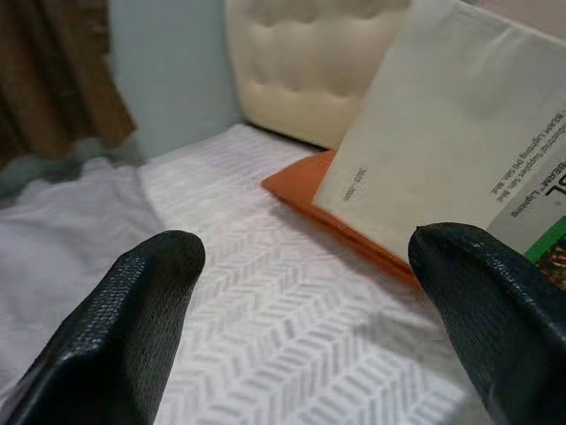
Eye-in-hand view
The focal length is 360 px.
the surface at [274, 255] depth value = 60.0 cm
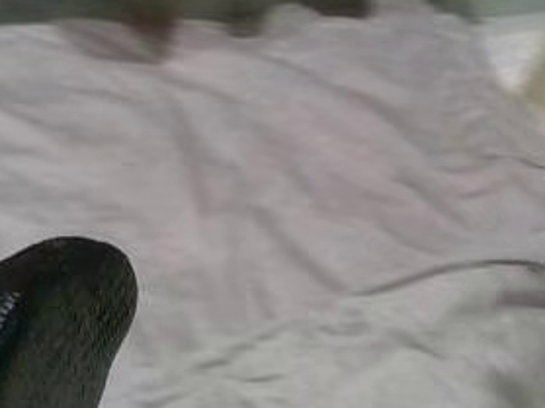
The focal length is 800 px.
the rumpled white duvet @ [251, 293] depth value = 59.9 cm
